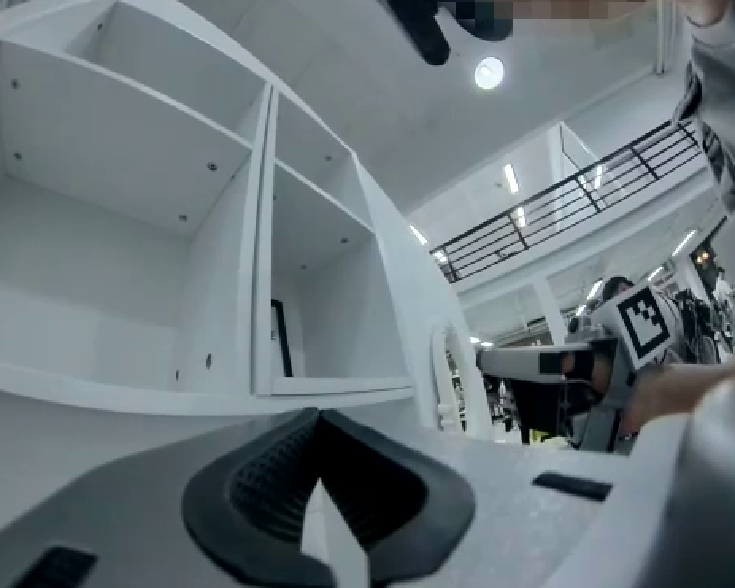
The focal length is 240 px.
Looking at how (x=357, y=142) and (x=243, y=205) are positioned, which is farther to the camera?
(x=357, y=142)

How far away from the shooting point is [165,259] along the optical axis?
32.1cm

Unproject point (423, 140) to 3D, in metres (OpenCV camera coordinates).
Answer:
(1.072, -2.715, 3.912)

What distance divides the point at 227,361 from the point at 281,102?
0.56 m

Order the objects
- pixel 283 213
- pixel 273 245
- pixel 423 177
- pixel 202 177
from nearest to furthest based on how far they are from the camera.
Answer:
1. pixel 202 177
2. pixel 283 213
3. pixel 273 245
4. pixel 423 177

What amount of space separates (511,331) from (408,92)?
4.48 m

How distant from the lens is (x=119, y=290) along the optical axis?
0.24 meters

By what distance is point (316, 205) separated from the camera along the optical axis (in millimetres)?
390

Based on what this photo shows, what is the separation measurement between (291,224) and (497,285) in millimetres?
4033

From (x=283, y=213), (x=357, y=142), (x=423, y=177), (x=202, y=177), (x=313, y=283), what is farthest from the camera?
(x=423, y=177)

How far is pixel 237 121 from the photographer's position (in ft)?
1.39

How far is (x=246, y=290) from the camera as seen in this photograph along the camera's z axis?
198 mm

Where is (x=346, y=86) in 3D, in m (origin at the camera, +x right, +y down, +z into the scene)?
(-0.176, -3.005, 2.846)

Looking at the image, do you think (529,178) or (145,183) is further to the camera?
(529,178)

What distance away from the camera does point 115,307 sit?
23.2cm

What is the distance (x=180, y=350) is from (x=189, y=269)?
14.1 centimetres

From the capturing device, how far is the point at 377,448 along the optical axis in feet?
0.25

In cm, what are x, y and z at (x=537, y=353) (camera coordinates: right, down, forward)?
(15.2, 5.2, 19.5)

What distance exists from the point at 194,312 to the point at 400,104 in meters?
4.29

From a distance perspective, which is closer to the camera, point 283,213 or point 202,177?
point 202,177

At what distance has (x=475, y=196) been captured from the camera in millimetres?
4699

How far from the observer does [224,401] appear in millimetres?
151

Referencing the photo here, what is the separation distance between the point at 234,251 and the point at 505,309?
472.3cm
